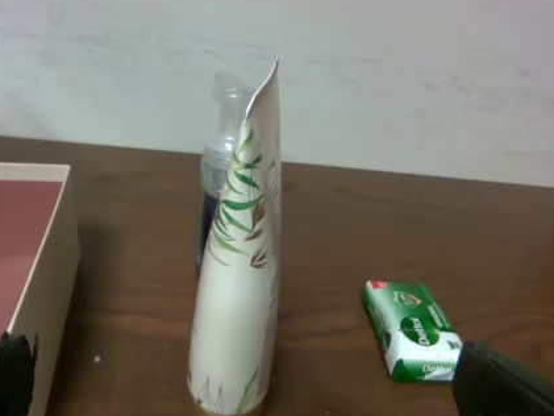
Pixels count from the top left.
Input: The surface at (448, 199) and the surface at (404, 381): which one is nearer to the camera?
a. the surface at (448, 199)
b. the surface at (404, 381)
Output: b. the surface at (404, 381)
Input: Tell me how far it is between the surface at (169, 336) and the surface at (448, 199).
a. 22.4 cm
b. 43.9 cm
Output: b. 43.9 cm
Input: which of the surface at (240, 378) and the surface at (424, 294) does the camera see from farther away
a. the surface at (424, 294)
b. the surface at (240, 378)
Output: a. the surface at (424, 294)
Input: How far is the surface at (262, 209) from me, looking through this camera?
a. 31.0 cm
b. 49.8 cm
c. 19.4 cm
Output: c. 19.4 cm
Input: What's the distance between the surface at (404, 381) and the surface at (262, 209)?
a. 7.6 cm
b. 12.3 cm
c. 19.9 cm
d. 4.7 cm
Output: c. 19.9 cm
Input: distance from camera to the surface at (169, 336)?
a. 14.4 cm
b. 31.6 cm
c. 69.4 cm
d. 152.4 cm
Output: b. 31.6 cm
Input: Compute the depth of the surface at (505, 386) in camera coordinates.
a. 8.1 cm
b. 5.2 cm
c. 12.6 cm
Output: a. 8.1 cm
